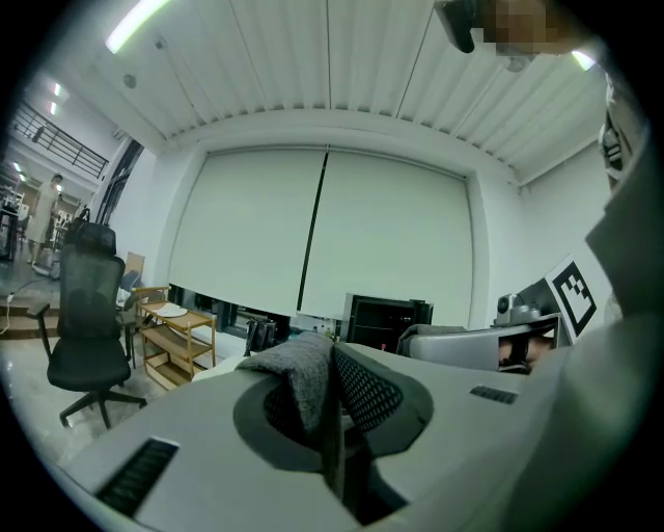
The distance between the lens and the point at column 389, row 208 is 55.8 inches.
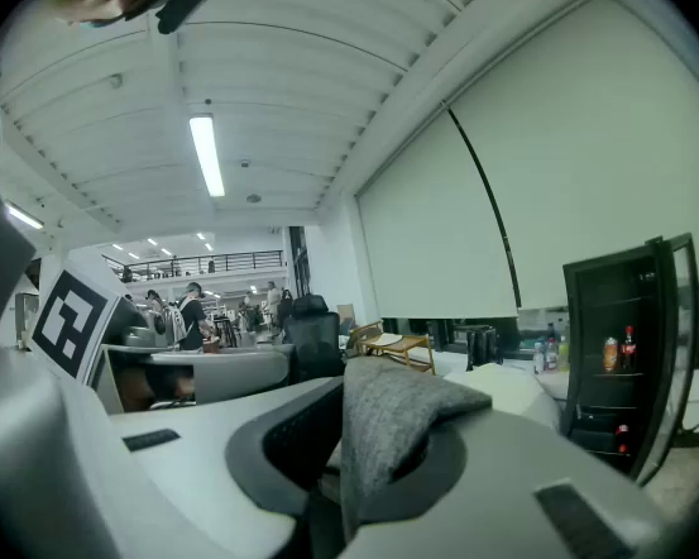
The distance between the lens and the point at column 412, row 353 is 74.3 inches.
